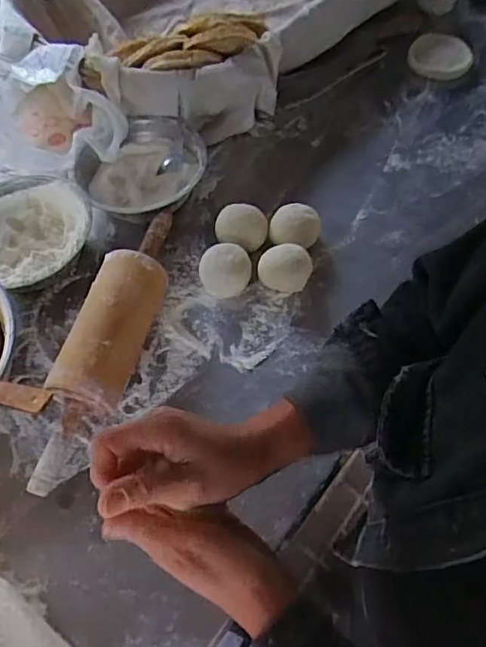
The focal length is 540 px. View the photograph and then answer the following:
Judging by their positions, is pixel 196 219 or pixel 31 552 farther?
pixel 196 219

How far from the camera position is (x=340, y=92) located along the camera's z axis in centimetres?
87.8

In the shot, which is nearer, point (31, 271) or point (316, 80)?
point (31, 271)

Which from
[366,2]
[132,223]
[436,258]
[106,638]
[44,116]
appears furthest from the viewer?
[366,2]

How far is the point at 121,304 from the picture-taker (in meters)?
0.606

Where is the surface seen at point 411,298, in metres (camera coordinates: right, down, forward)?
(0.141, -0.021, 0.449)

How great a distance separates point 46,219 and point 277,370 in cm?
38.4

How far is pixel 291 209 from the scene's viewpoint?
0.702 metres

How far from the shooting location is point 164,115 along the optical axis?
78.5cm

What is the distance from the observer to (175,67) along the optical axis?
746 millimetres

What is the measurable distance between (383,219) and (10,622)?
63.7cm

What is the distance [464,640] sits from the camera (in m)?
0.283

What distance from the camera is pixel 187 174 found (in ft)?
2.463

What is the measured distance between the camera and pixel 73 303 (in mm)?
704

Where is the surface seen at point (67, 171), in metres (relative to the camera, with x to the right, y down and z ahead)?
(-0.242, -0.211, 0.747)

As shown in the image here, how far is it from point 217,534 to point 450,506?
0.483 feet

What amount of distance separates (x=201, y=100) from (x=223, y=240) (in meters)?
0.235

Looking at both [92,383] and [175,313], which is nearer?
[92,383]

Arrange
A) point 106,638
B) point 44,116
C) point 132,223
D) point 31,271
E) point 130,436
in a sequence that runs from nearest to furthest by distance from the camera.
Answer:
point 130,436
point 106,638
point 31,271
point 132,223
point 44,116

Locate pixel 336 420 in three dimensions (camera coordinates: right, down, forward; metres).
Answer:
(0.070, 0.072, 0.399)

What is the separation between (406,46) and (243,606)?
936 millimetres

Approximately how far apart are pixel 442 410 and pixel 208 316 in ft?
1.234

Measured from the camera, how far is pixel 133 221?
75.2 cm
